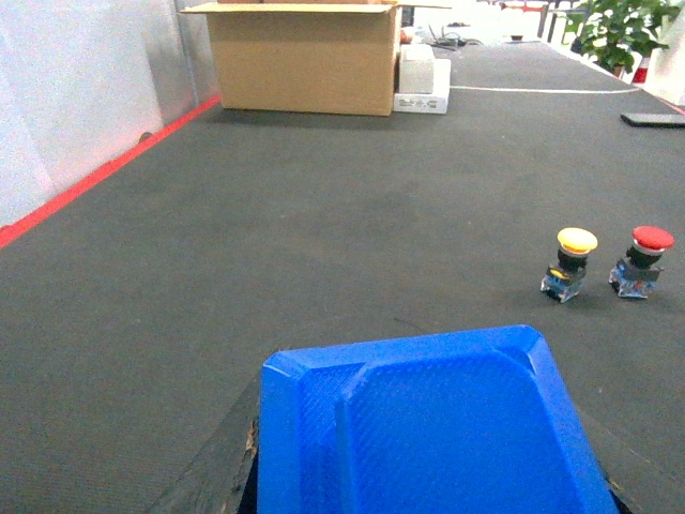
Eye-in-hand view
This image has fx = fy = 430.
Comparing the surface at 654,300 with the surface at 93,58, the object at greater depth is the surface at 93,58.
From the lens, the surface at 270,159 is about 87.3 cm away.
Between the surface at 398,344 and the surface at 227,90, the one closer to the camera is the surface at 398,344.
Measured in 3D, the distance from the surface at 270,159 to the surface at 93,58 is 38.2 cm.
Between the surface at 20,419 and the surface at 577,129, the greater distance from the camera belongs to the surface at 577,129.
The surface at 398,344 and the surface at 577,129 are 115.4 cm apart.
